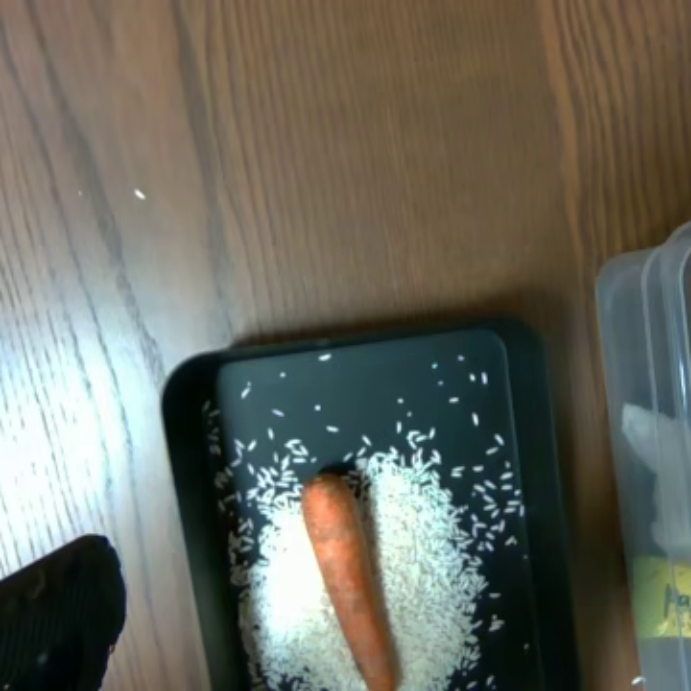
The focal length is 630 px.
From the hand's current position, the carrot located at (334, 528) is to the left.
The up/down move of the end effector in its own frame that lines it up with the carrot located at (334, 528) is 0.151 meters down.
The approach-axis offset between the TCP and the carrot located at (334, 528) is 0.174 meters.
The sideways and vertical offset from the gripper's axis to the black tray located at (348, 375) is 0.030 meters left and 0.090 meters down.
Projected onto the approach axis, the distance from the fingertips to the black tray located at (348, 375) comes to 0.225 meters.
